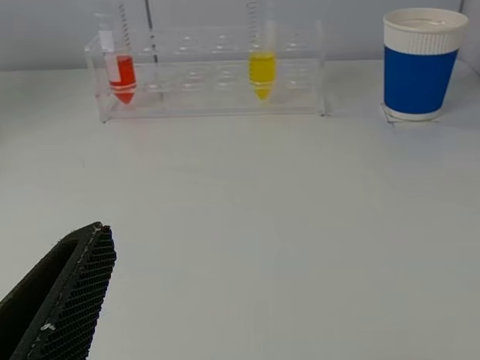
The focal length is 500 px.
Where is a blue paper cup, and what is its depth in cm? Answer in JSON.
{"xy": [422, 31], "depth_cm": 44.0}
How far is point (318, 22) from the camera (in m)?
0.636
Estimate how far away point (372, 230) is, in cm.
36.1
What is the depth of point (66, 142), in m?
0.492
